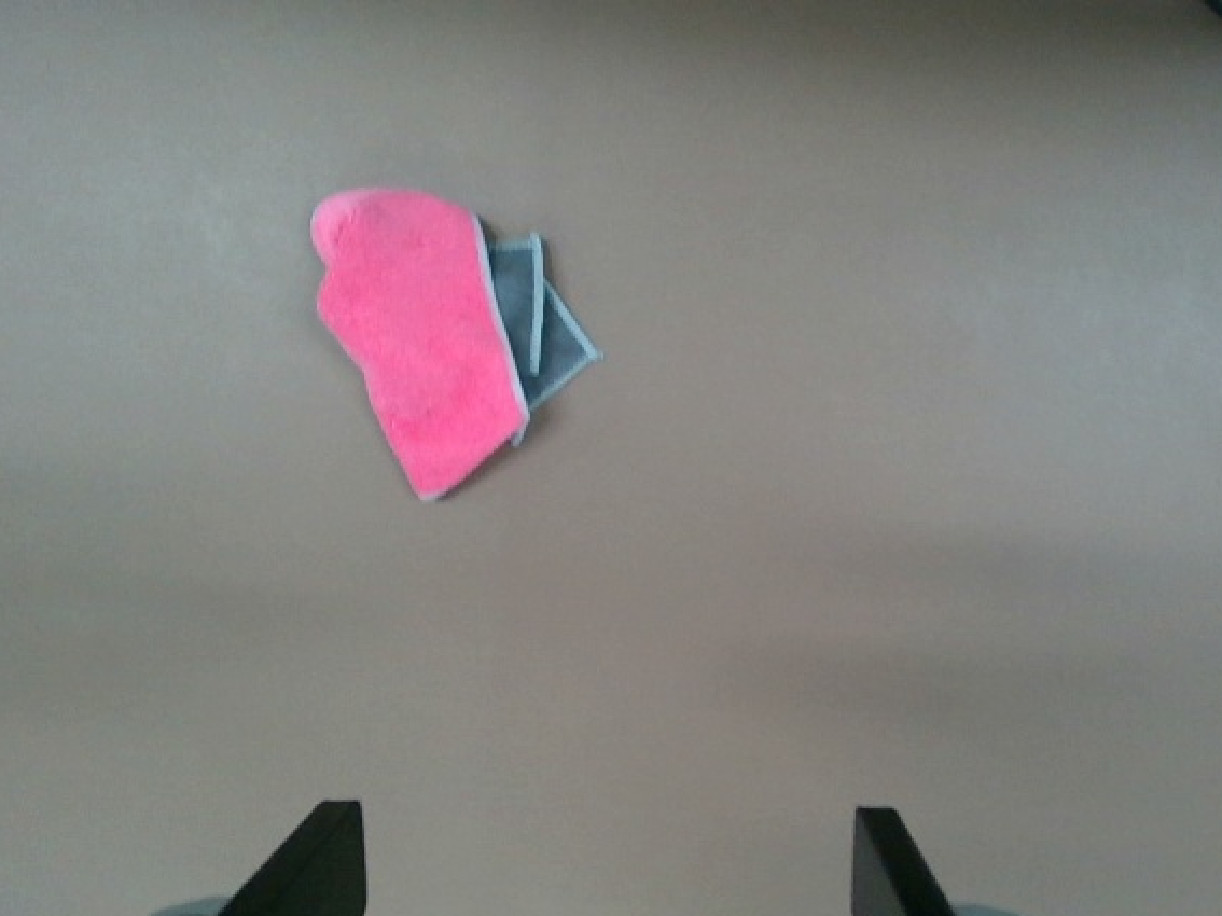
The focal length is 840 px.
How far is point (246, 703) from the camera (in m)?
0.571
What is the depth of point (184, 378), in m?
0.529
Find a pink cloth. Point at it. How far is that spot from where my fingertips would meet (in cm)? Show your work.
Where the fingertips would meet: at (616, 824), depth ~ 16.4 cm
Pink cloth: at (404, 296), depth ~ 49.2 cm
Forward = object depth - fingertip depth = 49.2 - 16.4 = 32.8 cm
Right of the fingertips ~ -14.7 cm
Down from the fingertips ~ -19.3 cm
Distance = sqrt(forward**2 + right**2 + down**2) = sqrt(32.8**2 + (-14.7)**2 + (-19.3)**2) = 40.8 cm
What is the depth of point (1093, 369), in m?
0.536
